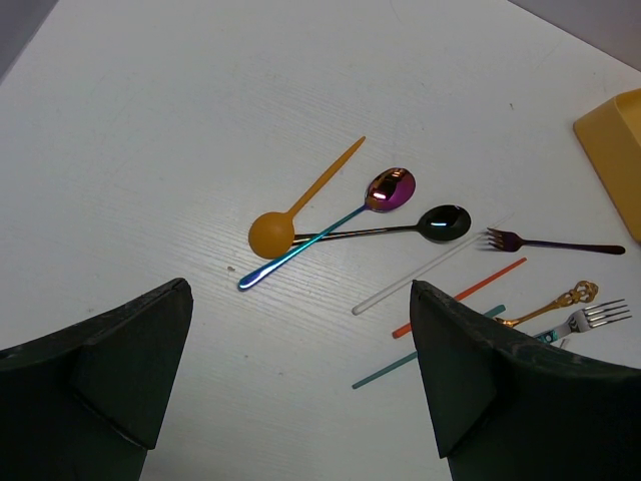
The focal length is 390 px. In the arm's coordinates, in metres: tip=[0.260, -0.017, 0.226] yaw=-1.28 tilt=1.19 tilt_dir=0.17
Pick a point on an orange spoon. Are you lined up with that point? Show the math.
Orange spoon: pixel (272, 232)
Spot straight below the gripper: (238, 330)
Gap right in the picture ≈ 0.025 m
Gap up in the picture ≈ 0.087 m
Picture right, in the arm's axes = (cos(yaw), sin(yaw)) = (cos(-1.28), sin(-1.28)) = (0.287, -0.958)
Picture up, in the arm's axes = (-sin(yaw), cos(yaw)) = (0.958, 0.287)
Move = gap right × picture right + gap up × picture up = 0.025 × (0.287, -0.958) + 0.087 × (0.958, 0.287) = (0.091, 0.001) m
Target = tip + move = (0.260, -0.017) + (0.091, 0.001) = (0.351, -0.016) m
Length of the move = √(0.091² + 0.001²) = 0.091 m
Lined up (within 0.02 m)? 0.091 ≥ 0.02, so no
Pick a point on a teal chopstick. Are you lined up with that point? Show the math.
Teal chopstick: pixel (497, 310)
Spot straight below the gripper: (238, 330)
Gap right in the picture ≈ 0.270 m
Gap up in the picture ≈ 0.027 m
Picture right, in the arm's axes = (cos(yaw), sin(yaw)) = (cos(-1.28), sin(-1.28)) = (0.287, -0.958)
Picture up, in the arm's axes = (-sin(yaw), cos(yaw)) = (0.958, 0.287)
Move = gap right × picture right + gap up × picture up = 0.270 × (0.287, -0.958) + 0.027 × (0.958, 0.287) = (0.103, -0.251) m
Target = tip + move = (0.260, -0.017) + (0.103, -0.251) = (0.363, -0.268) m
Length of the move = √(0.103² + (-0.251)²) = 0.271 m
Lined up (within 0.02 m)? 0.271 ≥ 0.02, so no
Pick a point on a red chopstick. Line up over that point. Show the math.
Red chopstick: pixel (402, 331)
Spot straight below the gripper: (238, 330)
Gap right in the picture ≈ 0.158 m
Gap up in the picture ≈ 0.003 m
Picture right, in the arm's axes = (cos(yaw), sin(yaw)) = (cos(-1.28), sin(-1.28)) = (0.287, -0.958)
Picture up, in the arm's axes = (-sin(yaw), cos(yaw)) = (0.958, 0.287)
Move = gap right × picture right + gap up × picture up = 0.158 × (0.287, -0.958) + 0.003 × (0.958, 0.287) = (0.048, -0.151) m
Target = tip + move = (0.260, -0.017) + (0.048, -0.151) = (0.308, -0.168) m
Length of the move = √(0.048² + (-0.151)²) = 0.158 m
Lined up before the move (within 0.02 m)? 0.158 ≥ 0.02, so no
